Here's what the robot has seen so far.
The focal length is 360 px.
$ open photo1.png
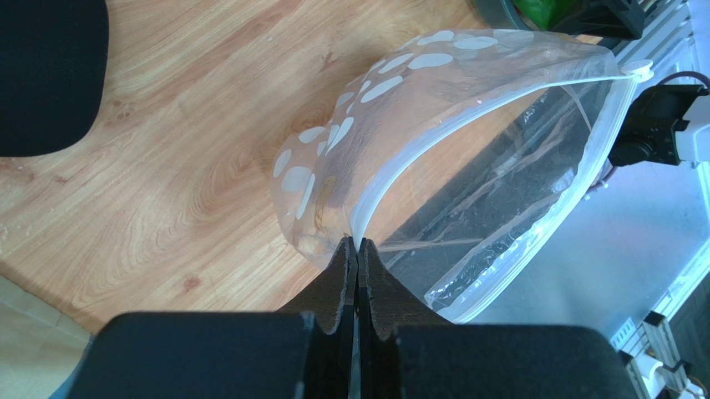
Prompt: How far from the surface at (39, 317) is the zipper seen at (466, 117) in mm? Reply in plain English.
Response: approx 368 mm

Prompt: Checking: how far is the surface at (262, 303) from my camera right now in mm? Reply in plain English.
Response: It's 393 mm away.

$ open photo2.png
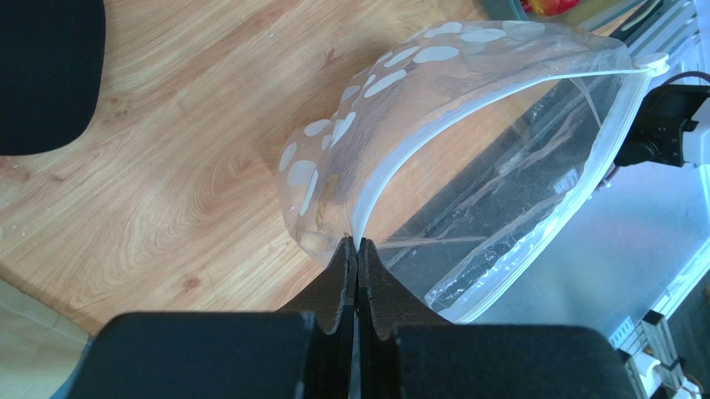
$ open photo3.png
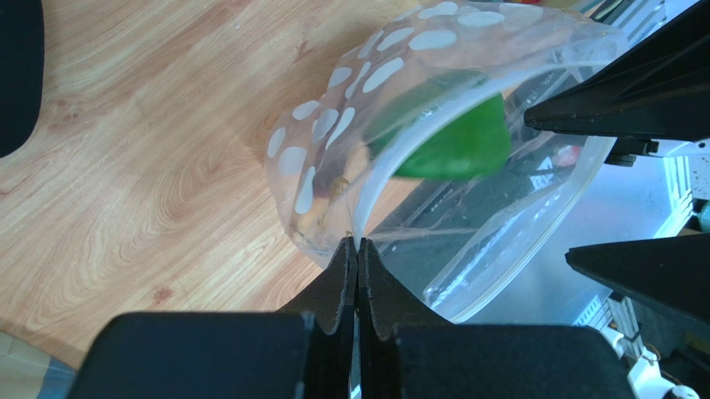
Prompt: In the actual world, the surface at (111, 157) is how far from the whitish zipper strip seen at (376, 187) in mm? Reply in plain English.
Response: approx 262 mm

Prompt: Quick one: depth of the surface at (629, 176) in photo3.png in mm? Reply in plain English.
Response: The camera is 685 mm from the surface at (629, 176) in photo3.png.

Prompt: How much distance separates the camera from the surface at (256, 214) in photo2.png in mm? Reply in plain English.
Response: It's roughly 366 mm from the lens.

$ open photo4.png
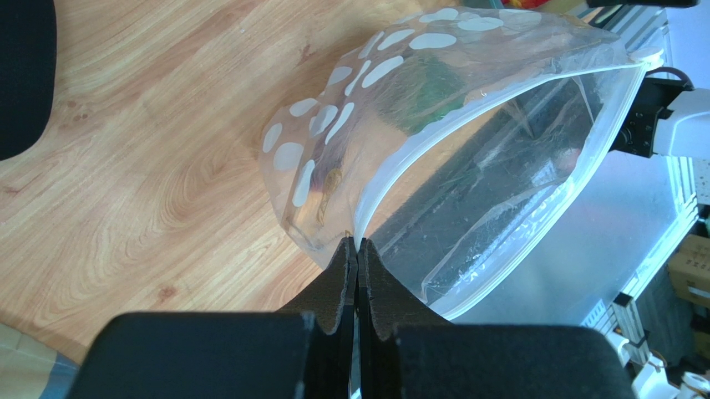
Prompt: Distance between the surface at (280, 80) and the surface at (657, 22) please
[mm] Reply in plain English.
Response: That's roughly 660 mm.

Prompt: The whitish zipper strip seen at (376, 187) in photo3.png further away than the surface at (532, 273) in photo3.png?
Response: No.

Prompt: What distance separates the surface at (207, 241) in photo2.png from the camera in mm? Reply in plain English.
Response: Looks like 351 mm.

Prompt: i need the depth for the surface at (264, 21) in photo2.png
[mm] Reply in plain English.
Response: I'd say 331 mm.

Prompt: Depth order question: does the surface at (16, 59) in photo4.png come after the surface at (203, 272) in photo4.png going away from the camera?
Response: No.

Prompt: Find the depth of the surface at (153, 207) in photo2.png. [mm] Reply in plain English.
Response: Around 326 mm.

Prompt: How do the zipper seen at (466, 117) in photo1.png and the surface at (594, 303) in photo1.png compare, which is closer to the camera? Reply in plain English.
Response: The nearer one is the zipper seen at (466, 117) in photo1.png.

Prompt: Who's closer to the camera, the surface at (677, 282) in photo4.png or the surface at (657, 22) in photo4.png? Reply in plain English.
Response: The surface at (657, 22) in photo4.png.

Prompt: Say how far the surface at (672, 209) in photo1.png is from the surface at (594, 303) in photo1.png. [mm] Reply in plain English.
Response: I'd say 252 mm.

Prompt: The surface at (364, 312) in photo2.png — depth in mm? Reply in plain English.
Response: Its depth is about 77 mm.

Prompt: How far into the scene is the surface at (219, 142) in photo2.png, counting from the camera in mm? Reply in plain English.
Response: 337 mm, roughly.

